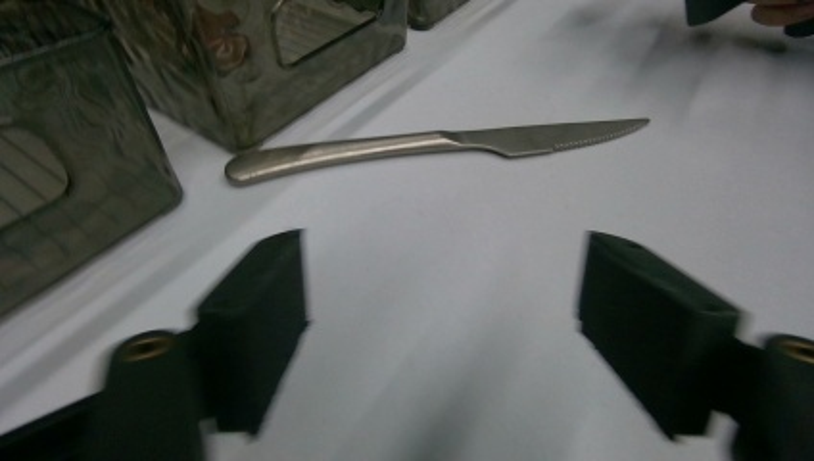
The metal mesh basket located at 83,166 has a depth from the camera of 14.1 cm.
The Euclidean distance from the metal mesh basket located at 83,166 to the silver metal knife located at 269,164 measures 7.3 cm.
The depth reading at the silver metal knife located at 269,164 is 19.8 cm.
